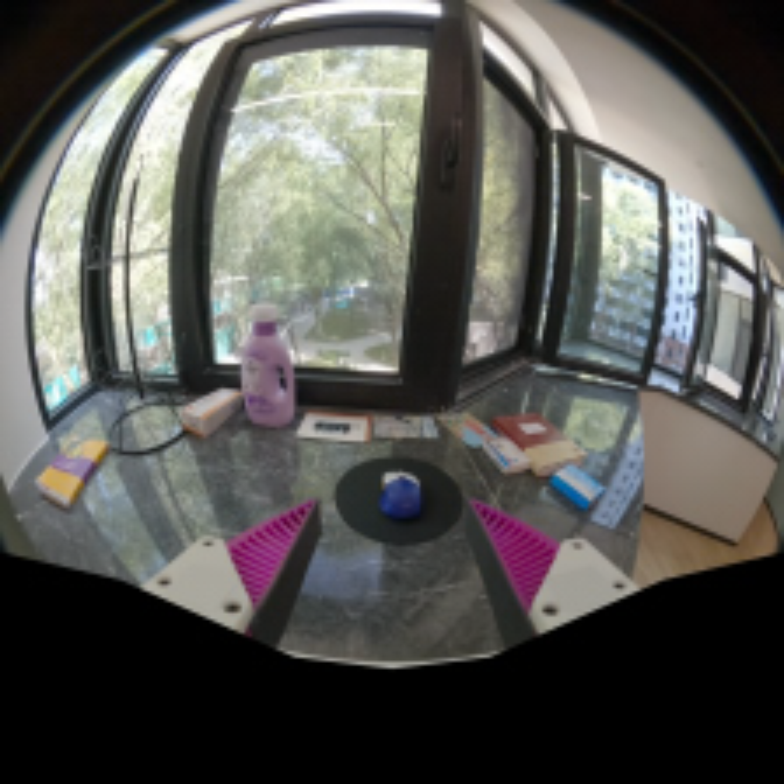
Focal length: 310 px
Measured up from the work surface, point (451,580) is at 0 cm.
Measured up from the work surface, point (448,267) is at 37 cm.
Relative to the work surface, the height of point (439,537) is 0 cm.
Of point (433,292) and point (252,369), point (433,292) is higher.
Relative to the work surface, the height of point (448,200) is 52 cm.
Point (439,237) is 43 cm above the work surface.
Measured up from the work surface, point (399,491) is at 5 cm.
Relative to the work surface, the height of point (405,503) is 3 cm.
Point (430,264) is 37 cm above the work surface.
